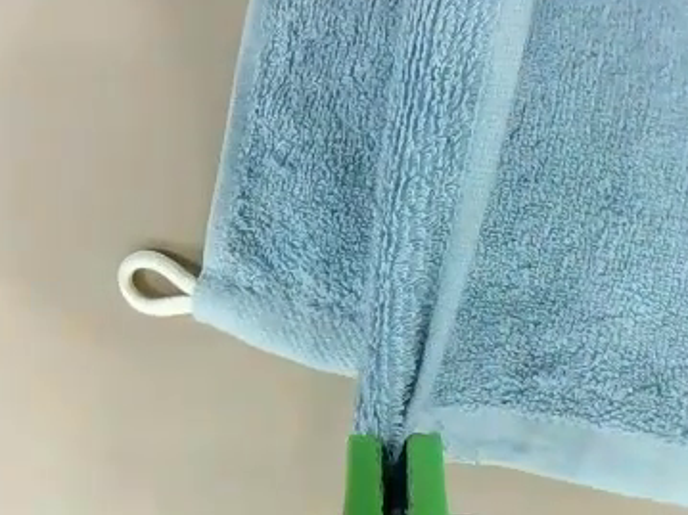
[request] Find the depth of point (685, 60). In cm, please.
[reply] 16.0 centimetres.
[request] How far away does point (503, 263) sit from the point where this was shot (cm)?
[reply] 18.3 centimetres.
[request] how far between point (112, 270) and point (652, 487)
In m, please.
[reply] 0.190 metres.
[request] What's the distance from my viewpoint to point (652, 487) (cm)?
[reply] 19.3 centimetres.
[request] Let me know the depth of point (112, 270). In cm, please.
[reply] 22.8 centimetres.
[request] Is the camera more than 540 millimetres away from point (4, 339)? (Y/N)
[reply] N.
